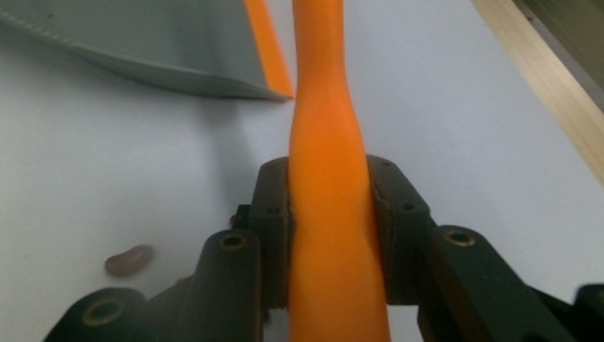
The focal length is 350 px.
- What is the depth value of the spot at column 344, row 125?
- 7.9 cm
- Checking: how far is the spot at column 443, row 330 from my camera right now?
- 6.4 cm
- What distance is there between the spot at column 473, row 40 and the spot at column 344, row 125?
- 24.1 cm
